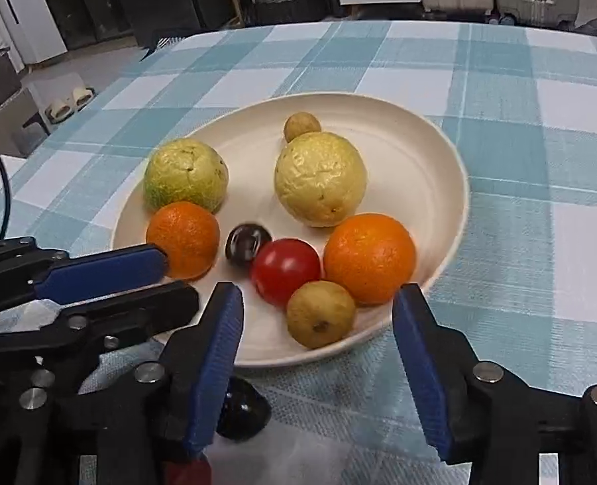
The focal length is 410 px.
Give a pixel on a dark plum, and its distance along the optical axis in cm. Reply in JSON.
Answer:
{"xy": [246, 244], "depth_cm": 19.7}

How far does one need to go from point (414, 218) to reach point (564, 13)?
1507mm

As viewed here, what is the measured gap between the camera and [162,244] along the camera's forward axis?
194mm

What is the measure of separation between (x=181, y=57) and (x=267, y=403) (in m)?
0.45

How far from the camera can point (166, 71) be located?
0.44 metres

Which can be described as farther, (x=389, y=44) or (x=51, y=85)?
(x=51, y=85)

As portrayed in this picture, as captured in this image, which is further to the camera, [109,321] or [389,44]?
[389,44]

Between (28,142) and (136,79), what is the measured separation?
138.0cm

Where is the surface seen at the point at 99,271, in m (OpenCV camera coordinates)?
(-0.083, 0.014, 0.155)

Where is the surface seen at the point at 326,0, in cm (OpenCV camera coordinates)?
(11.4, -105.9, 155.8)

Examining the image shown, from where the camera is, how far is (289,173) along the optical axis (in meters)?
0.19

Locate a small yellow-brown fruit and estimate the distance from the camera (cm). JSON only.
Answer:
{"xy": [319, 312], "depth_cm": 15.4}

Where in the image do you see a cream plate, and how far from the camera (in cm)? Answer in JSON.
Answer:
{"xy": [430, 149], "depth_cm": 21.6}

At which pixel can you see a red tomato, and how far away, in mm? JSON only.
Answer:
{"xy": [285, 271], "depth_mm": 171}

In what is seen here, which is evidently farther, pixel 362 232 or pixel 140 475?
pixel 362 232

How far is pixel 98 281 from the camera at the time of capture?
0.16 meters

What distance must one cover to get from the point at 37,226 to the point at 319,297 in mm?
268

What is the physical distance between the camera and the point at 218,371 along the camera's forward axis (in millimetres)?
94

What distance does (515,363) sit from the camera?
148mm

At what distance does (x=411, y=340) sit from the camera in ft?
0.32

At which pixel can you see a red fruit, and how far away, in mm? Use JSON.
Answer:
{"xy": [187, 484], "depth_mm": 126}

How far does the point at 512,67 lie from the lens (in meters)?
0.29
